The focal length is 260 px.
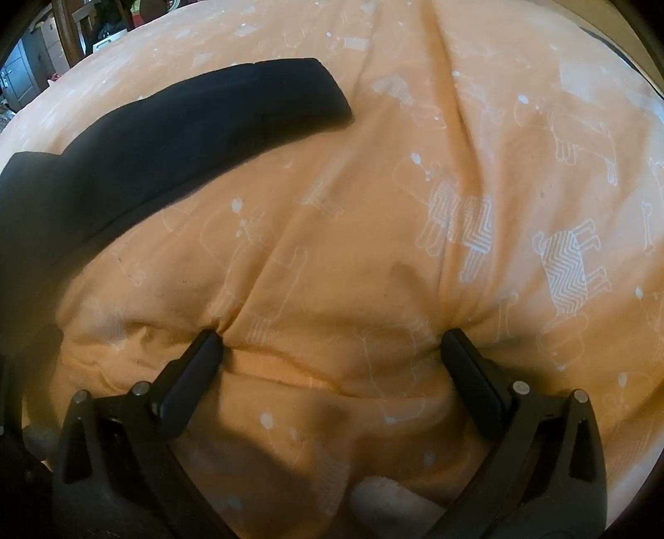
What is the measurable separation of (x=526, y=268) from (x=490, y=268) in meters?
0.021

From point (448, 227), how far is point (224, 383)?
0.393ft

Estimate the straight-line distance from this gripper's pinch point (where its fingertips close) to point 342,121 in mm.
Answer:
125

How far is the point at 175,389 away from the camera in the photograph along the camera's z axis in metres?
0.068

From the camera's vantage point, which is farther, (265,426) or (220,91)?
(220,91)

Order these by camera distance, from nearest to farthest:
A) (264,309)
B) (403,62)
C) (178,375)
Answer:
1. (178,375)
2. (264,309)
3. (403,62)

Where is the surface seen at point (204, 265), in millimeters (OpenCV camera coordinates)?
(-57, -2, 108)

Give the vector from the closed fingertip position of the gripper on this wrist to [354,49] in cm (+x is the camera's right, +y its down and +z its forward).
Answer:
(2.3, -24.7, 4.9)

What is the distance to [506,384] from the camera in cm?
6.7

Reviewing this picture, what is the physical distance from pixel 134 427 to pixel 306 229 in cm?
10.0

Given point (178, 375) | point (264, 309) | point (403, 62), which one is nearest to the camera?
point (178, 375)

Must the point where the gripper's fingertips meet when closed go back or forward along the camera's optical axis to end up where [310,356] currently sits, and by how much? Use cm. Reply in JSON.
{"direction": "back", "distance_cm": 3.3}

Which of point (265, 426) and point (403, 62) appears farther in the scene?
point (403, 62)

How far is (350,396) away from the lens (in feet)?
0.305

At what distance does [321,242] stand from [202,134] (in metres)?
0.093

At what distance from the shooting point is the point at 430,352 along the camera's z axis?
9.9 cm

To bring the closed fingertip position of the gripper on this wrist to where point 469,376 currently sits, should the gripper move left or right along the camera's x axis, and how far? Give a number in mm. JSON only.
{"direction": "right", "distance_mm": 51}

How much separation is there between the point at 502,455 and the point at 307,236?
106 mm

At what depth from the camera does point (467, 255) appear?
0.102 meters

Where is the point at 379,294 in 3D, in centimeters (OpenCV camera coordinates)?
(1.9, 0.9, 9.8)

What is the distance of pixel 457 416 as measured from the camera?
84mm

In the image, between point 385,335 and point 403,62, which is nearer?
point 385,335

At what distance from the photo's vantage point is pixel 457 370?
0.288 feet

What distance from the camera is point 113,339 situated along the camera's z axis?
0.323 ft

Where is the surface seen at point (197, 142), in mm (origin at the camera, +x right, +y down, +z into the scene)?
(-73, -71, 117)

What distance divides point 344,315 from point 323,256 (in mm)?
26

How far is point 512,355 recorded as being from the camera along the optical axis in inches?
3.51
